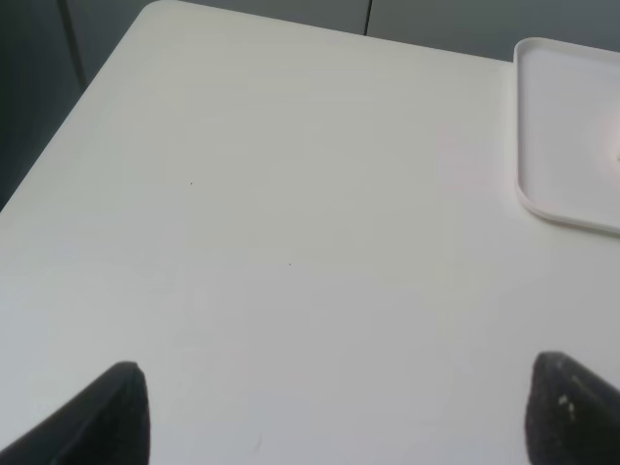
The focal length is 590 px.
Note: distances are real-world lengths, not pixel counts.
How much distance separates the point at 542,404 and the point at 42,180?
0.464 meters

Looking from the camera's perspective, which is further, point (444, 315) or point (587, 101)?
point (587, 101)

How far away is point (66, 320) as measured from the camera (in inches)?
16.23

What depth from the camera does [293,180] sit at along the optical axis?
52.1 centimetres

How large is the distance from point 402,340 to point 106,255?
0.748 feet

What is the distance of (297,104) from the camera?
1.929 ft

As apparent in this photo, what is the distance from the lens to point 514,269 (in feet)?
1.570

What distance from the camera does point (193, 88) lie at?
58.6cm

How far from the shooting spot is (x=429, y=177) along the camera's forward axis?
1.772 ft

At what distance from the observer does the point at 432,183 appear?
53.6cm

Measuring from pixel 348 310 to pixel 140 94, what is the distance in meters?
0.299

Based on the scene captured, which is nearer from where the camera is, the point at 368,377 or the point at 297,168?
the point at 368,377

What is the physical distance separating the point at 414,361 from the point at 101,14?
2.257 feet

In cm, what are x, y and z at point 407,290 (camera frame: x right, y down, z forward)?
(7.5, 4.4, 45.6)

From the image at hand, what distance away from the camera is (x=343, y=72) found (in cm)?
62.9

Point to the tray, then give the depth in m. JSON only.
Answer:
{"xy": [570, 144], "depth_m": 0.590}

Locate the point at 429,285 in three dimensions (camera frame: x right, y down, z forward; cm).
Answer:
(9.3, 4.1, 46.0)

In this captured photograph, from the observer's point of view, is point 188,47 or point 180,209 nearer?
point 180,209
